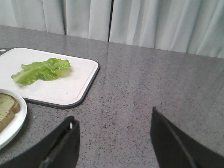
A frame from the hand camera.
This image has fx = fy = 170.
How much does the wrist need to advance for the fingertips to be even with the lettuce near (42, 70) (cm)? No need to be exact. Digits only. 35
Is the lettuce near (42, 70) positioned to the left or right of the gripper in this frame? left
